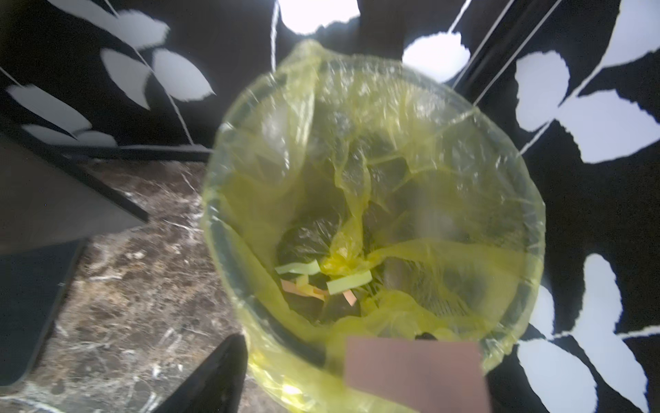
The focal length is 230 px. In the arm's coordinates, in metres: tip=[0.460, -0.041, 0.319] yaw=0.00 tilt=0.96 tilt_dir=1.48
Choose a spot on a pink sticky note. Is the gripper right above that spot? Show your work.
Pink sticky note: pixel (414, 372)
Spot straight below the gripper: (304, 343)
Error right in the image ≈ 0.025 m
Error up in the image ≈ -0.007 m
Image right, in the arm's axes = (cos(yaw), sin(yaw)) = (cos(0.00), sin(0.00)) = (1.000, 0.000)
Image up, in the arm's axes = (-sin(yaw), cos(yaw)) = (0.000, 1.000)
Move = error right * image right + error up * image up = 0.025 * (1.000, 0.000) + (-0.007) * (0.000, 1.000) = (0.025, -0.007) m
New position = tip + move = (0.460, -0.041) + (0.025, -0.007) = (0.485, -0.048) m
Length of the move = sqrt(0.025^2 + (-0.007)^2) = 0.026 m
Lined up (within 0.02 m)? 0.026 >= 0.02, so no
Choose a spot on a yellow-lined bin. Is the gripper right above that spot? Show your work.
Yellow-lined bin: pixel (499, 171)
Spot straight below the gripper: (304, 343)
Error right in the image ≈ 0.143 m
Error up in the image ≈ 0.115 m
Image right, in the arm's axes = (cos(yaw), sin(yaw)) = (cos(0.00), sin(0.00)) = (1.000, 0.000)
Image up, in the arm's axes = (-sin(yaw), cos(yaw)) = (0.000, 1.000)
Move = error right * image right + error up * image up = 0.143 * (1.000, 0.000) + 0.115 * (0.000, 1.000) = (0.143, 0.115) m
New position = tip + move = (0.460, -0.041) + (0.143, 0.115) = (0.603, 0.074) m
Length of the move = sqrt(0.143^2 + 0.115^2) = 0.184 m
Lined up (within 0.02 m)? 0.184 >= 0.02, so no
